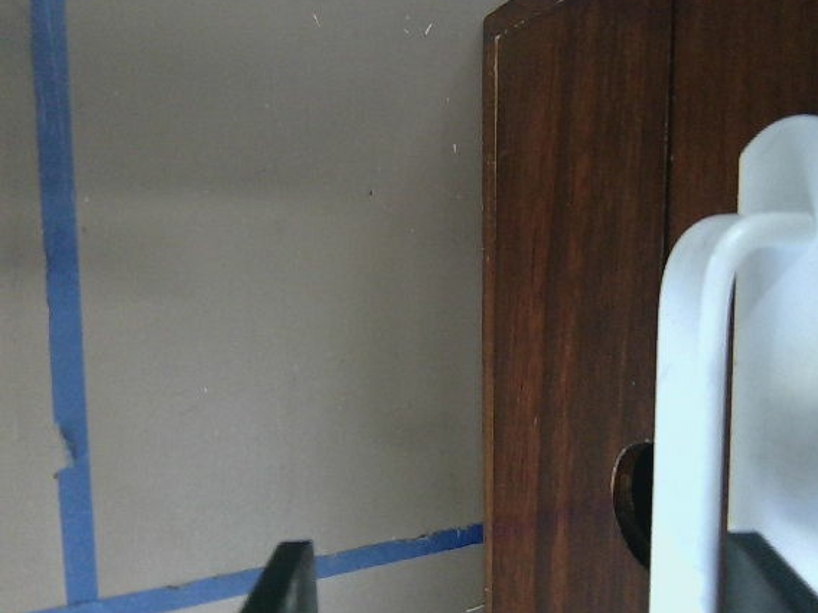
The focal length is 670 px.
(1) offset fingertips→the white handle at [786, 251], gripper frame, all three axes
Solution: 6.0 centimeters to the right; 7.2 centimeters up; 0.5 centimeters back
